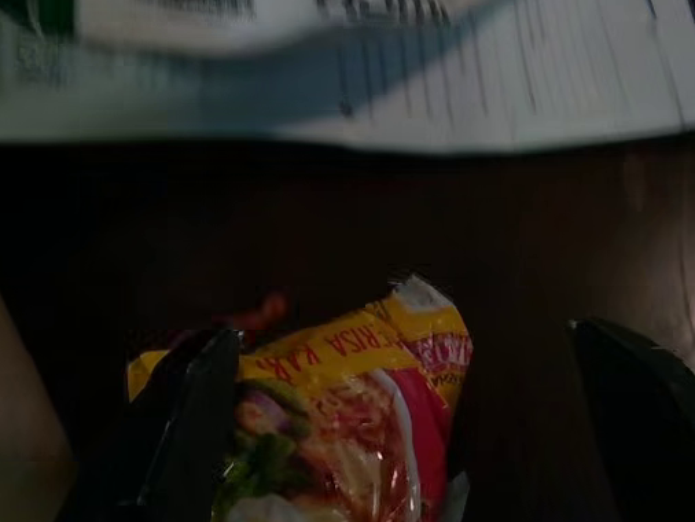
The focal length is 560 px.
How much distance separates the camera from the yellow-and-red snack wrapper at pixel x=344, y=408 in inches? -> 4.2 inches
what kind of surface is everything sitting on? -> Dark brown surface, dimly lit
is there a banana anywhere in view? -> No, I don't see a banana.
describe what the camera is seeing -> A dim view of a shiny yellow and red food packet between two dark gripper fingers on a dark surface, with white printed material along the top.
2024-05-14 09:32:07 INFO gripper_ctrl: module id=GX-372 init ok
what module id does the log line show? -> The module id is GX-372.
